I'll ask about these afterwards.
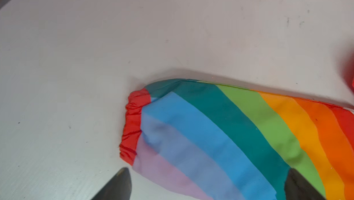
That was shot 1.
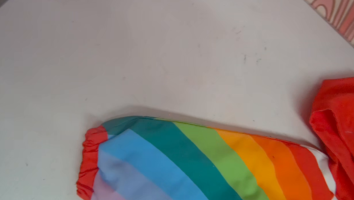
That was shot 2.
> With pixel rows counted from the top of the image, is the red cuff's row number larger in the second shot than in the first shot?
Yes.
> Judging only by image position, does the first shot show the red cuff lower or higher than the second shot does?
Higher.
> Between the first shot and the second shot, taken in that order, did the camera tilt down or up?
Up.
